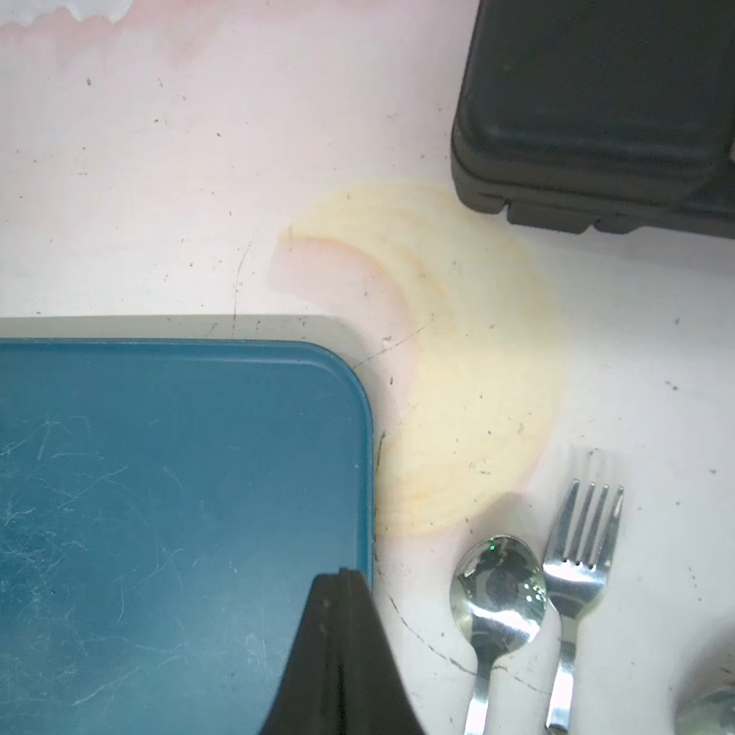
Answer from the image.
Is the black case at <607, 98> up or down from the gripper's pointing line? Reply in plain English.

You'd move up.

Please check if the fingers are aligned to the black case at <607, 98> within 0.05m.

no

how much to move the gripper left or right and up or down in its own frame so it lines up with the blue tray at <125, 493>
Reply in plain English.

Go 0.112m left and 0.068m down.

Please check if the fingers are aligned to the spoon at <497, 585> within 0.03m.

no

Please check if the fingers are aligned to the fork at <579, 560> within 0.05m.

no

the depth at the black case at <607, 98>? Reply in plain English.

0.111m from the camera.

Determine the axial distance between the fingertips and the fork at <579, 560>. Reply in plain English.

The fork at <579, 560>: 0.053m.

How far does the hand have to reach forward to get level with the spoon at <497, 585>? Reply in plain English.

It's 0.042m.

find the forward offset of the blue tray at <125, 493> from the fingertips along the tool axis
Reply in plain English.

Estimated 0.102m.

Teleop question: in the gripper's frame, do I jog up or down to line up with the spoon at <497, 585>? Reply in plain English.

Shift down.

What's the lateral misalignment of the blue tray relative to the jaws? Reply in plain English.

Roughly 0.112m left for the blue tray.

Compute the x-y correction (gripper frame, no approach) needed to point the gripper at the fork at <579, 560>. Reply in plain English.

Go 0.097m right and 0.052m down.

